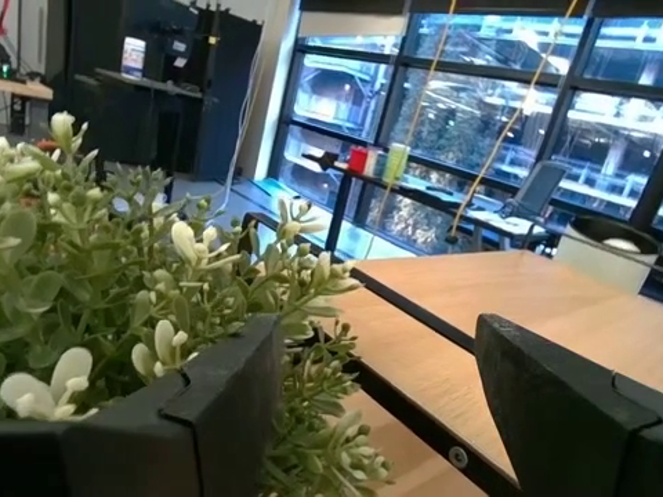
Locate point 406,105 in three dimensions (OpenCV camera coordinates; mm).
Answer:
(631, -1200, 3759)

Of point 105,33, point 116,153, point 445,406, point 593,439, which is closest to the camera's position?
point 593,439

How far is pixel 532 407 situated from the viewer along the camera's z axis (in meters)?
0.079

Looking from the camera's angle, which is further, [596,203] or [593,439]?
[596,203]

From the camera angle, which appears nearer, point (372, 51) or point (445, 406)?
point (445, 406)

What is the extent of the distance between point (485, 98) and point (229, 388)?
3.744m

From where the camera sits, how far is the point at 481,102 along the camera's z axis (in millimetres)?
3441

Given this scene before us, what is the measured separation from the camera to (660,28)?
289.5cm

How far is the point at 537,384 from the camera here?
0.077 meters

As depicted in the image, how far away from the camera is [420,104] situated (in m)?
3.696

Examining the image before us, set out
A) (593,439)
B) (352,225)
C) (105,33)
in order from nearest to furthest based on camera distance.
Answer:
(593,439)
(105,33)
(352,225)

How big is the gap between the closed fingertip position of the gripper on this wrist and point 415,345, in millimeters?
119

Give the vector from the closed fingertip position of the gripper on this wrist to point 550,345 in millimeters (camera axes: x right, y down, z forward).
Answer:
(32, -2, -25)

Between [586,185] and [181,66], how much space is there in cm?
281.7

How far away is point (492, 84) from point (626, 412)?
12.323ft

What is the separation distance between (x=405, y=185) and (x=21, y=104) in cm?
219.1

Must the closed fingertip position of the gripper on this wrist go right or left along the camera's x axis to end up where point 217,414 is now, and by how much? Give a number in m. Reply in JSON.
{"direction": "left", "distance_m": 0.026}

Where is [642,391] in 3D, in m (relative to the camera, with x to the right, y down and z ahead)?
(0.047, 0.021, 0.066)

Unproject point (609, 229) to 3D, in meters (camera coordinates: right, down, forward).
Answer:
(0.361, -0.024, 0.577)

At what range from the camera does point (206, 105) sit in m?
2.825

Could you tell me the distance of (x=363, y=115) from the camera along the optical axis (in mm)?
3976

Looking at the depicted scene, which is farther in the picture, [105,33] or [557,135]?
[557,135]

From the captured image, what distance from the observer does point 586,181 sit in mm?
3127

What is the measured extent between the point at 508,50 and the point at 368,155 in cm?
165.8

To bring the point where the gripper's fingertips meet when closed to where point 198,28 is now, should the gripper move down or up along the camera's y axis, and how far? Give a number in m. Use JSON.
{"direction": "up", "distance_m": 1.343}

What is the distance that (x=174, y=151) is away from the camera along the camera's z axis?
3247mm

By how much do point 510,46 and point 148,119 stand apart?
263.7cm
